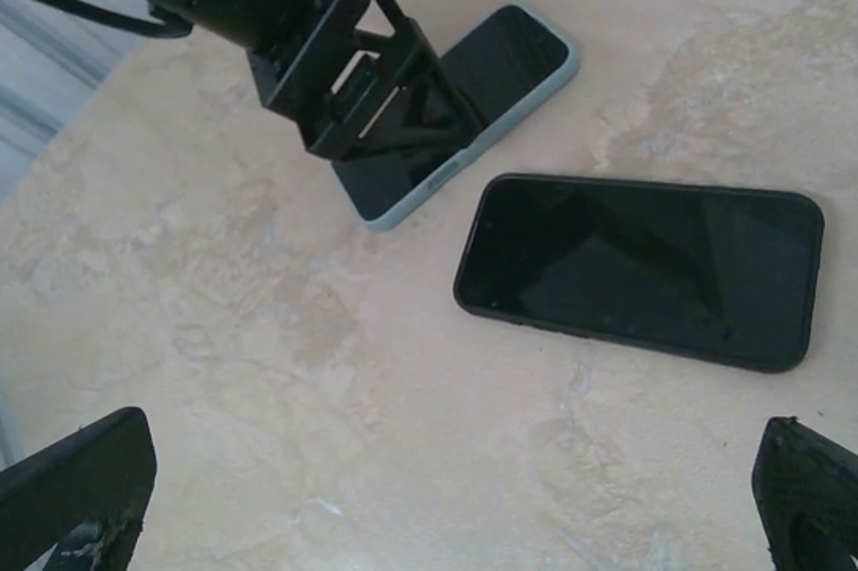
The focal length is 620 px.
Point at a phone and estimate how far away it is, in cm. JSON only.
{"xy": [699, 272], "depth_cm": 25.4}
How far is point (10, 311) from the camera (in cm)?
48.9
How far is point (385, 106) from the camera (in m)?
0.29
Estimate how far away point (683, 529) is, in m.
0.22
